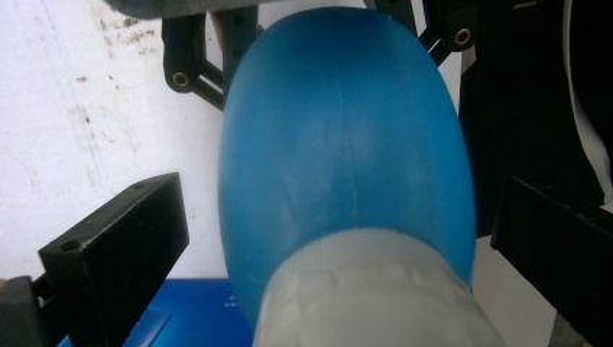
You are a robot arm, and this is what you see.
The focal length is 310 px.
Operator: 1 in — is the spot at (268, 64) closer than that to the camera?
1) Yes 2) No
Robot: 2) No
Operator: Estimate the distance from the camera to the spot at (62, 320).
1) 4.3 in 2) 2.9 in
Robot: 2) 2.9 in
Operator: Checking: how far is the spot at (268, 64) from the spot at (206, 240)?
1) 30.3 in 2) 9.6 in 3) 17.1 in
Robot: 2) 9.6 in
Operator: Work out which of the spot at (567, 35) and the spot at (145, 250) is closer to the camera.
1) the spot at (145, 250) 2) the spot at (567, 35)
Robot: 1) the spot at (145, 250)
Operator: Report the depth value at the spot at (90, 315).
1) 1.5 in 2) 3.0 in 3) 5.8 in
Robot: 2) 3.0 in
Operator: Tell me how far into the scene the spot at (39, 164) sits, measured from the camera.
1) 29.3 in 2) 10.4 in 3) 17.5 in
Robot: 2) 10.4 in
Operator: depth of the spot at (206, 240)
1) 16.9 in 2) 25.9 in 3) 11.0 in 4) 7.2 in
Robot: 3) 11.0 in
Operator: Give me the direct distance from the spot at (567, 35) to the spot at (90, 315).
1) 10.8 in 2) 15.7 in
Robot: 2) 15.7 in
